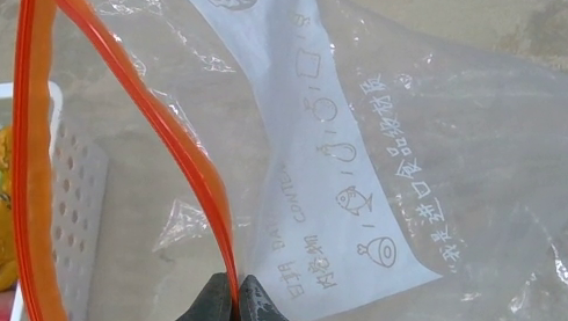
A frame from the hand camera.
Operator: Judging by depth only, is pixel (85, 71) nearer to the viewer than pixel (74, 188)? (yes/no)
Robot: No.
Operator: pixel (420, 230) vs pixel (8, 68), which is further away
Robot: Pixel (8, 68).
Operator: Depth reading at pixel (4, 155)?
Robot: 28.1 cm.
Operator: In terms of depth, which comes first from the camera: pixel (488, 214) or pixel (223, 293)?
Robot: Pixel (223, 293).
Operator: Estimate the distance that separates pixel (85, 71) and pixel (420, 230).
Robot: 28.6 cm.
